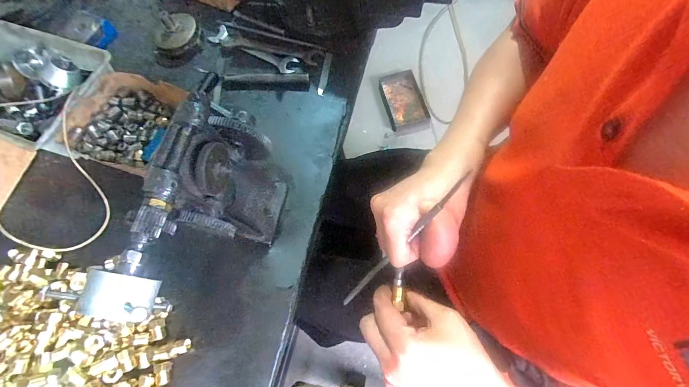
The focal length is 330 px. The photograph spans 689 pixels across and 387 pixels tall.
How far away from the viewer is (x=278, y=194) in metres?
0.440

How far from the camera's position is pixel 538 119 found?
25.0 centimetres

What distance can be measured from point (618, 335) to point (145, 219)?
335 mm

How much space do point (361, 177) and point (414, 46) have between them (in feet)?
2.512

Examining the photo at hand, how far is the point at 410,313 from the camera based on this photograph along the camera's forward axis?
0.971ft

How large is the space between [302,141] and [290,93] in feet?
0.274

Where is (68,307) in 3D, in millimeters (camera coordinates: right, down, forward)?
(-327, 134, 388)

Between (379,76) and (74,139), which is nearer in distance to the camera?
(74,139)

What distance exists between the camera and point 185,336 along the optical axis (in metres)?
0.388

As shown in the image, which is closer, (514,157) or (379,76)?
(514,157)

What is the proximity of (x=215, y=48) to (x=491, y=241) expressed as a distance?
20.15 inches

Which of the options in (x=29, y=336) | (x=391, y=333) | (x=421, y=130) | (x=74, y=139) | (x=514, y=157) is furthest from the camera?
(x=421, y=130)

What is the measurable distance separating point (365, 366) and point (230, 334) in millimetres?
615

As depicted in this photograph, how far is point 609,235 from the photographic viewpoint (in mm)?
190

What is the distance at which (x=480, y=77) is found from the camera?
1.184 feet

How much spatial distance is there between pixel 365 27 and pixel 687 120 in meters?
0.460

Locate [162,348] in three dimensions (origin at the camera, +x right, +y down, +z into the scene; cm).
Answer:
(-20.8, 17.6, 37.4)

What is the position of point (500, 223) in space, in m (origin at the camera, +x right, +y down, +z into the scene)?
(0.141, 0.027, 0.297)

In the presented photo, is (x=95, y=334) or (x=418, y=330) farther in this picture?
(x=95, y=334)

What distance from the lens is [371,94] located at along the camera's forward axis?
4.012 feet

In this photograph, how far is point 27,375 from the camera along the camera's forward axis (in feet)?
1.070

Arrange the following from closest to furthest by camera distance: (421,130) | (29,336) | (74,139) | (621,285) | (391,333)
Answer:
1. (621,285)
2. (391,333)
3. (29,336)
4. (74,139)
5. (421,130)

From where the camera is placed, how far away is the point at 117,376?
1.157 ft
